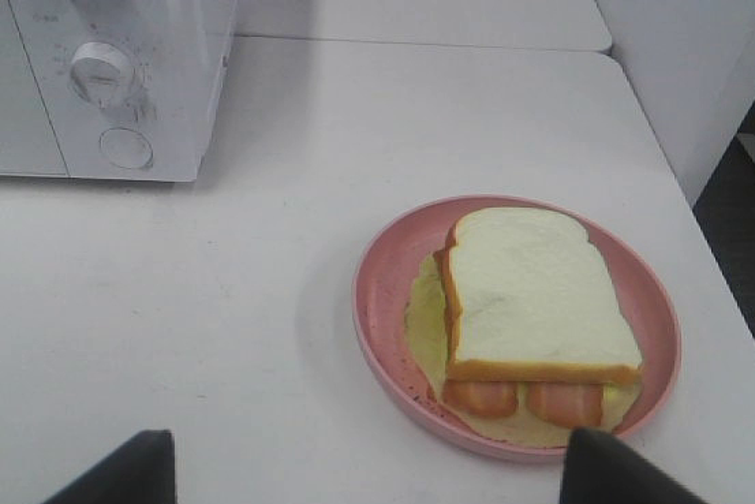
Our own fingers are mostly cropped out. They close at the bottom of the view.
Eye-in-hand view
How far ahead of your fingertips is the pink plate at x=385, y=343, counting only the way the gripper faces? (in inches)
11.5
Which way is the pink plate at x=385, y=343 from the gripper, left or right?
right
